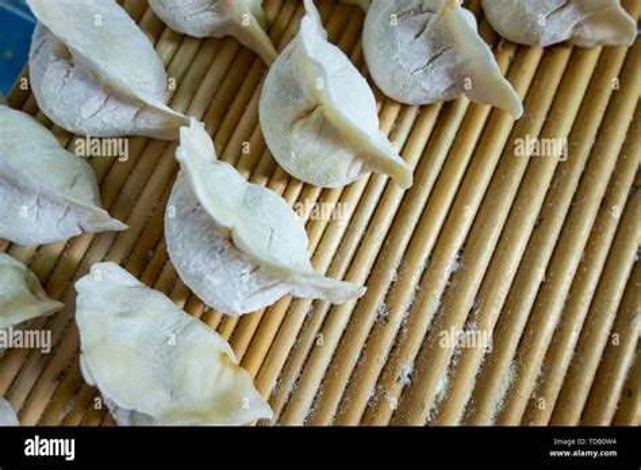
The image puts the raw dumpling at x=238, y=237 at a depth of 36.3 centimetres.
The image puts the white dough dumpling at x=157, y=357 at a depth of 36.3 centimetres.
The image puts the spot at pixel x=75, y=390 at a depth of 38.6 centimetres.
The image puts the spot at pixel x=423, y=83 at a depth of 40.4 centimetres.
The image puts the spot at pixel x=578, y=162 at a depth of 41.7 centimetres.
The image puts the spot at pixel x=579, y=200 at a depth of 41.4 centimetres.
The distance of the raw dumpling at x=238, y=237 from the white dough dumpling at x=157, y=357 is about 4.8 centimetres.
